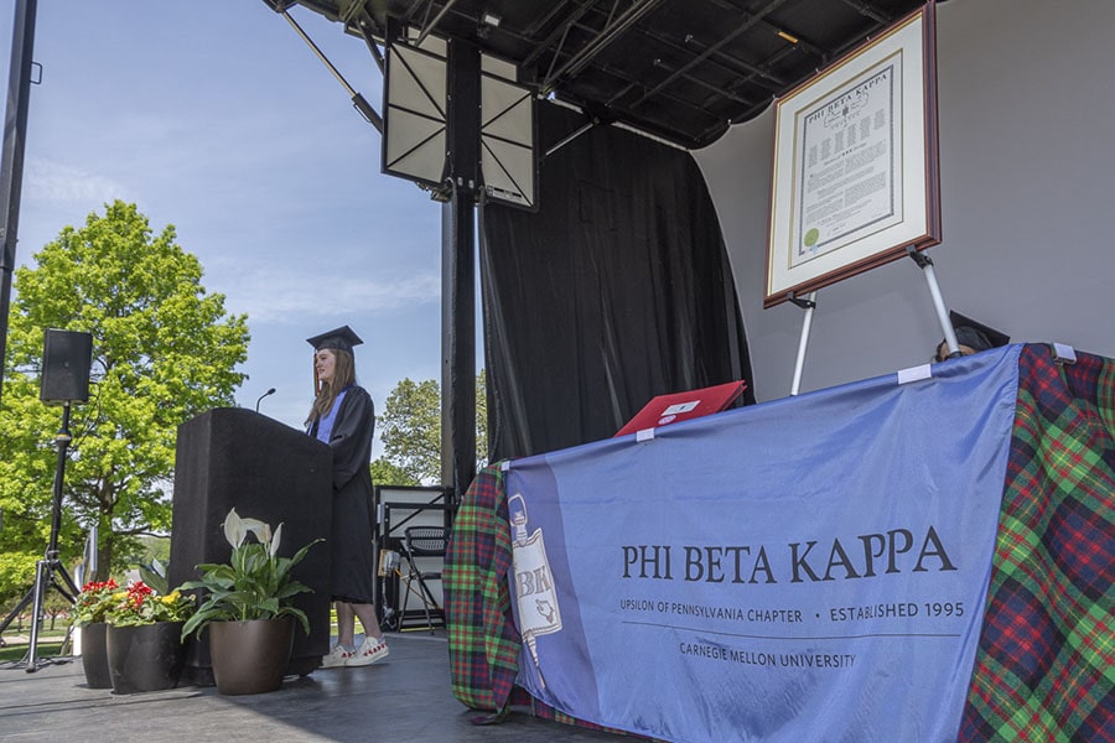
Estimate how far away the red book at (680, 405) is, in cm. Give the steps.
Edge pixels: (615, 437), (746, 385)
Physical span: about 40.0 cm
Apparent span = sqrt((746 - 615)^2 + (437 - 385)^2) = 141 px
Focal length: about 800 px
Distance = focal length * physical span / apparent span = 800 * 40.0 / 141 = 227.0 cm
